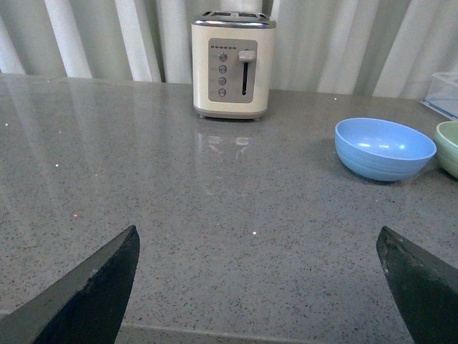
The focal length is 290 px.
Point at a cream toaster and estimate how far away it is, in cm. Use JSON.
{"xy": [232, 42], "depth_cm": 48.2}
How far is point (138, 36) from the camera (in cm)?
72.3
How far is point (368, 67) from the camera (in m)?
0.758
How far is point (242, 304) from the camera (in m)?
0.239
